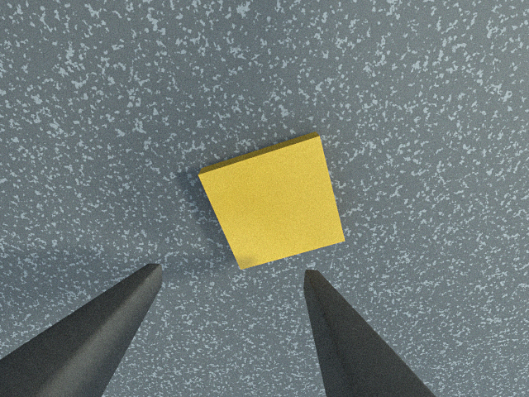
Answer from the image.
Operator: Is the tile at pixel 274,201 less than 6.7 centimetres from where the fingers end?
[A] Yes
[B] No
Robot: [A] Yes
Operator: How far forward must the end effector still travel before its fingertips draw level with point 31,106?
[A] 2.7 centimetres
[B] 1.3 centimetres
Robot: [B] 1.3 centimetres
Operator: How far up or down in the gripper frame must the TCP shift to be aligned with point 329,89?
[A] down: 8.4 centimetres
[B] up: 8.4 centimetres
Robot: [B] up: 8.4 centimetres
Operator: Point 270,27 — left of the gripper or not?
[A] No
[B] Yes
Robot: [A] No
